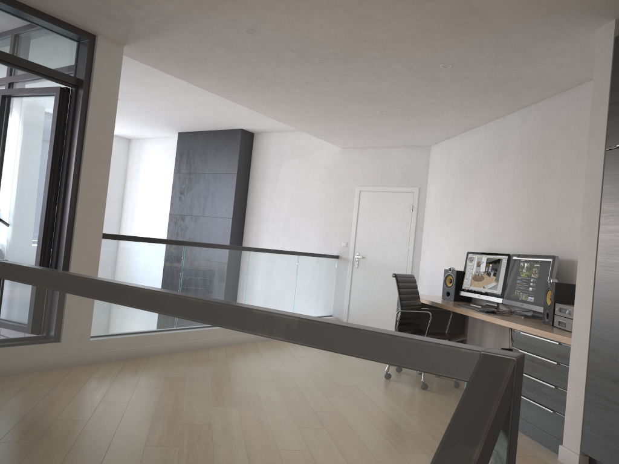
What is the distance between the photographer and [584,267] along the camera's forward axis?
3.27m

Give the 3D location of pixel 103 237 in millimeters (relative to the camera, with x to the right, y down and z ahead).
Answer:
(-1766, 44, 4598)

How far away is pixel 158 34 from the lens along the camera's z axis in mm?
4209

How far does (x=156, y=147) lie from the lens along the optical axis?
34.0 ft

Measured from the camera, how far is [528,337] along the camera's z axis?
3747mm

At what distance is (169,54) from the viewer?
466 cm

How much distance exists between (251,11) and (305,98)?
6.56ft

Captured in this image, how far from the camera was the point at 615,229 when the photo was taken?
3058mm

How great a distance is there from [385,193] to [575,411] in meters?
4.68

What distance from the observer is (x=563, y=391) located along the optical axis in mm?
3334

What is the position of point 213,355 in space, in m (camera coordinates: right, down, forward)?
(-0.20, 0.26, 1.13)

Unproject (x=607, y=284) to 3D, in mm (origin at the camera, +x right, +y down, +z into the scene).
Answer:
(1707, 303, 3067)

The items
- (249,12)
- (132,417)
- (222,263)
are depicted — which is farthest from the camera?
(222,263)

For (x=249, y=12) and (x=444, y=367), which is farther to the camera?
(x=249, y=12)

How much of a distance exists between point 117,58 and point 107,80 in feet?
0.73

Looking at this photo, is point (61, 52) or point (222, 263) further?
point (222, 263)

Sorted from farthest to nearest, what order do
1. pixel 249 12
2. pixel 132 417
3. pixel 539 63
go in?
pixel 539 63, pixel 249 12, pixel 132 417

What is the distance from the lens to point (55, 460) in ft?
4.61

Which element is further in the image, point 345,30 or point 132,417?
point 345,30

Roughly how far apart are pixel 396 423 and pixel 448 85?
4296 mm

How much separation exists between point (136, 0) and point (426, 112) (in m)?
3.14

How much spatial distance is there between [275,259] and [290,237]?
1.77m

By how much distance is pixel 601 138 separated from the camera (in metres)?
3.24
